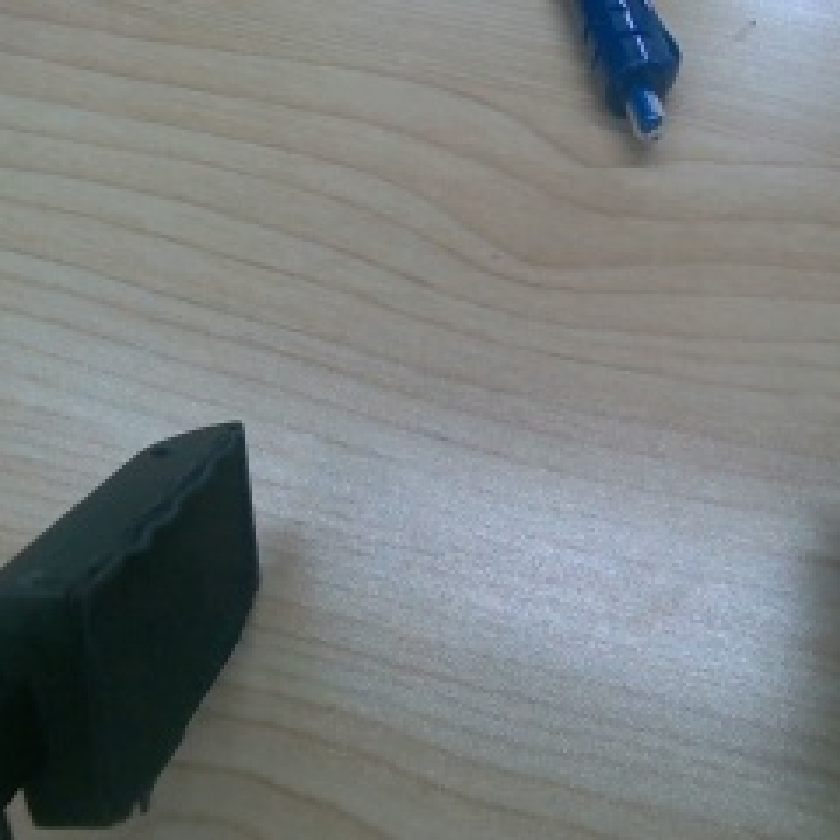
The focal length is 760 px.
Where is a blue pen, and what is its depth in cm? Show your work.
Location: (631, 43)
Edge pixels: (595, 76), (676, 54)
Apparent size = sqrt((676 - 595)^2 + (76 - 54)^2) = 84 px
True size ≈ 1.5 cm
Distance = focal length * true size / apparent size = 760 * 1.5 / 84 = 13.6 cm
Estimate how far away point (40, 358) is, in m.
0.12
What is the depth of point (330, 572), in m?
0.10
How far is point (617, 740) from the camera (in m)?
0.09
